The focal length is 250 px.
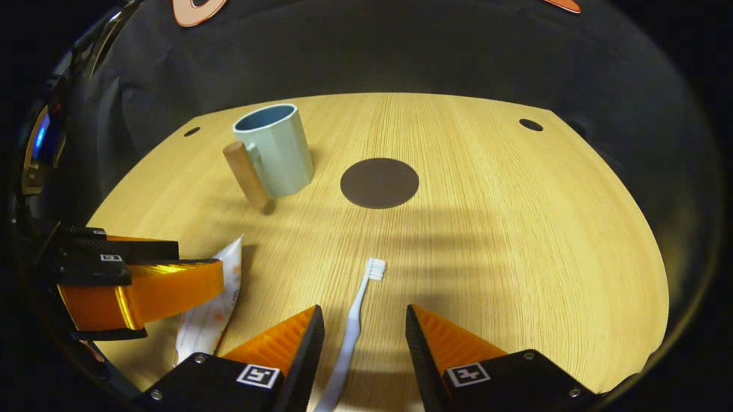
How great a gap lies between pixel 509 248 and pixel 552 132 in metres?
0.354

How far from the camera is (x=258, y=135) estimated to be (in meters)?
0.193

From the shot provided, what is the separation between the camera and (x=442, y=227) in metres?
0.213

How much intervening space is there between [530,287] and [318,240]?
19.7 centimetres

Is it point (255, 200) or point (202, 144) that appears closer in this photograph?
point (255, 200)

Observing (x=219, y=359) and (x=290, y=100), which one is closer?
(x=219, y=359)

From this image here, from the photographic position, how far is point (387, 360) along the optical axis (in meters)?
0.132

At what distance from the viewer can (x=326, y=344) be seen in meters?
0.143

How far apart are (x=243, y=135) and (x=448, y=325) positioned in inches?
9.17

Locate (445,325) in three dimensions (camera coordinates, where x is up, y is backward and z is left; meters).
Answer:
(-0.076, -0.113, -0.045)

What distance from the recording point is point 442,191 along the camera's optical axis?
246 mm

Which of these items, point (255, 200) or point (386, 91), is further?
point (386, 91)

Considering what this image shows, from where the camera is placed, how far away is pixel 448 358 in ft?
0.262

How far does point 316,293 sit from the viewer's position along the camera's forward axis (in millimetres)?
174

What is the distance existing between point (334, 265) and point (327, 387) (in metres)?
0.114

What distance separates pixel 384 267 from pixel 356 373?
98 millimetres

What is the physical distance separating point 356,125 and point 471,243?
276 mm

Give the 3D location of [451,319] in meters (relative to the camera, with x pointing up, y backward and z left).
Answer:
(-0.095, -0.150, -0.063)

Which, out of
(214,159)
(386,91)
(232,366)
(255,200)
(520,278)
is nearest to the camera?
(232,366)

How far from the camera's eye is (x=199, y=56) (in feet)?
1.348

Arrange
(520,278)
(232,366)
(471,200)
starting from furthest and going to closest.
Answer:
(471,200) → (520,278) → (232,366)

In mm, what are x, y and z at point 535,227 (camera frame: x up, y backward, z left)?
(-25, -201, -174)

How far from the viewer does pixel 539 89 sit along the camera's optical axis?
37.2 centimetres
